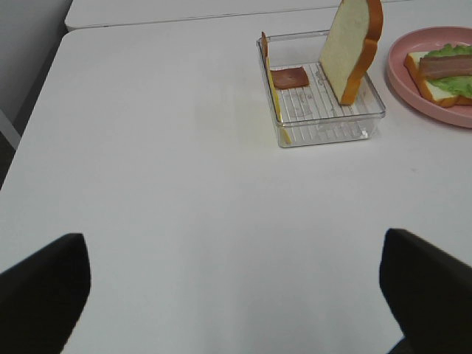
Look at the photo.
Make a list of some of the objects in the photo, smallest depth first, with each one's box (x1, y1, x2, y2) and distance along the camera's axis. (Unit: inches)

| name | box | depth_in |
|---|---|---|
| bread slice | [320, 0, 384, 105] | 18.9 |
| green lettuce | [425, 44, 472, 98] | 19.2 |
| bread slice | [404, 52, 472, 108] | 19.4 |
| brown meat slice | [420, 55, 472, 79] | 19.9 |
| brown meat slice | [271, 67, 310, 89] | 21.9 |
| pink plate | [387, 27, 472, 128] | 22.9 |

